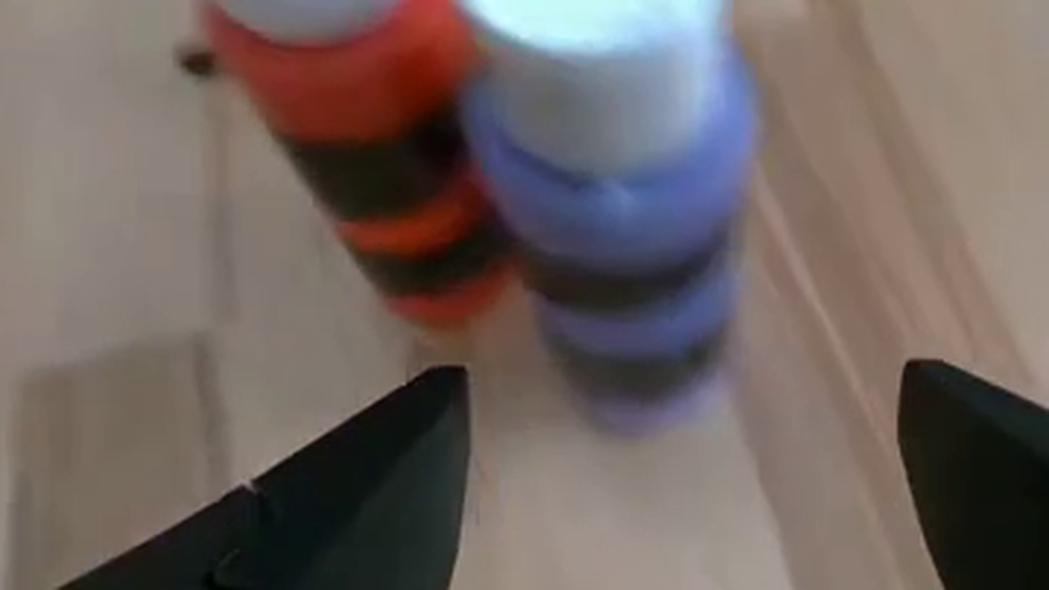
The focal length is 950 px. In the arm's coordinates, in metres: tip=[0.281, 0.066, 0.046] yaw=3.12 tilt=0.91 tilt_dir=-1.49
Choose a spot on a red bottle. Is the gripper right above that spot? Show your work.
Red bottle: pixel (346, 42)
Going straight down, the gripper lands at: (720, 526)
Gap right in the image ≈ -0.042 m
Gap up in the image ≈ 0.041 m
Image right, in the arm's axes = (cos(yaw), sin(yaw)) = (cos(3.12), sin(3.12)) = (-1.000, 0.022)
Image up, in the arm's axes = (-sin(yaw), cos(yaw)) = (-0.022, -1.000)
Move = gap right × image right + gap up × image up = -0.042 × (-1.000, 0.022) + 0.041 × (-0.022, -1.000) = (0.041, -0.042) m
New position = tip + move = (0.281, 0.066) + (0.041, -0.042) = (0.322, 0.024) m
Length of the move = √(0.041² + (-0.042)²) = 0.059 m
Lined up (within 0.02 m)? 0.059 ≥ 0.02, so no
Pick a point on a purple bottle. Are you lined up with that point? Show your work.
Purple bottle: pixel (609, 188)
Going straight down, the gripper lands at: (720, 526)
Gap right in the image ≈ -0.009 m
Gap up in the image ≈ 0.021 m
Image right, in the arm's axes = (cos(yaw), sin(yaw)) = (cos(3.12), sin(3.12)) = (-1.000, 0.022)
Image up, in the arm's axes = (-sin(yaw), cos(yaw)) = (-0.022, -1.000)
Move = gap right × image right + gap up × image up = -0.009 × (-1.000, 0.022) + 0.021 × (-0.022, -1.000) = (0.009, -0.021) m
New position = tip + move = (0.281, 0.066) + (0.009, -0.021) = (0.290, 0.045) m
Length of the move = √(0.009² + (-0.021)²) = 0.023 m
Lined up (within 0.02 m)? 0.023 ≥ 0.02, so no
